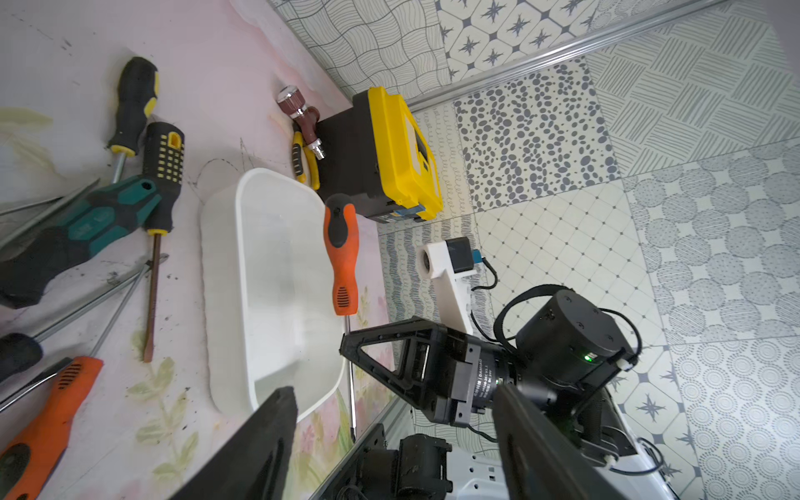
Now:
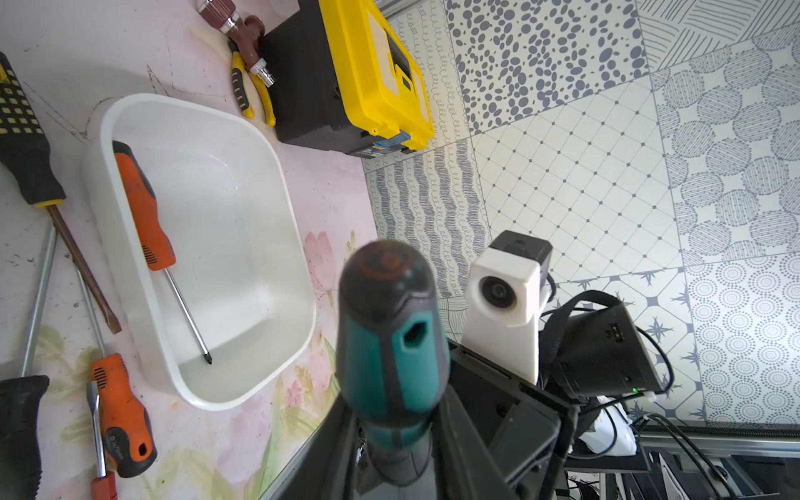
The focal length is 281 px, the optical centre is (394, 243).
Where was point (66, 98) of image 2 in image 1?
[189, 158]
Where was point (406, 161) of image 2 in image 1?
[415, 229]
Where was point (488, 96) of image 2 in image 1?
[489, 182]
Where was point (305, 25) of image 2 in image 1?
[354, 117]
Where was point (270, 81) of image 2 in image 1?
[321, 156]
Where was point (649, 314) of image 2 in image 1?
[642, 391]
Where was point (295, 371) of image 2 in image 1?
[311, 415]
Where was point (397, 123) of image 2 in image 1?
[417, 197]
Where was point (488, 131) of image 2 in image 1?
[489, 210]
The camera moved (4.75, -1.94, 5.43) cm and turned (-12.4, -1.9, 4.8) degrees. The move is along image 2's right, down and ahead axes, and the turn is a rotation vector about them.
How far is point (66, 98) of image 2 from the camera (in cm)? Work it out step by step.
Same point in image 1: (189, 158)
Lens distortion: small, but non-square pixels can throw off triangulation
Depth by eye: about 22.1 cm
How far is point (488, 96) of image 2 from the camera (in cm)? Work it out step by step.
Same point in image 1: (489, 182)
Lens distortion: small, but non-square pixels can throw off triangulation
Depth by eye: about 64.3 cm
